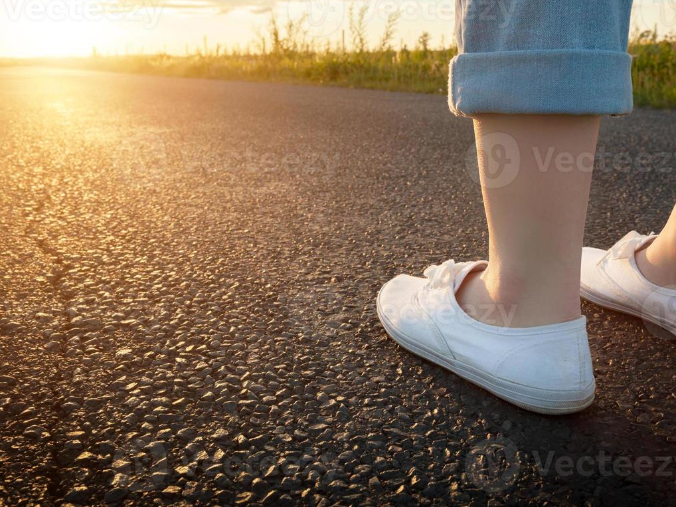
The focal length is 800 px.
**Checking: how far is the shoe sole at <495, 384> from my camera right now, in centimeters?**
70.8 cm

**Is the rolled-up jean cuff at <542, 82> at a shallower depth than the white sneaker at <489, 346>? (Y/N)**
Y

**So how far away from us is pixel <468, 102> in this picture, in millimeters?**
655 mm

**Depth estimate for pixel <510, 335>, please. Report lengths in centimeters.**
71.2 cm

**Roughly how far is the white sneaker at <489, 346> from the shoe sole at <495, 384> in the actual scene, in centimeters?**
3.4 cm

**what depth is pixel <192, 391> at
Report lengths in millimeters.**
708 mm

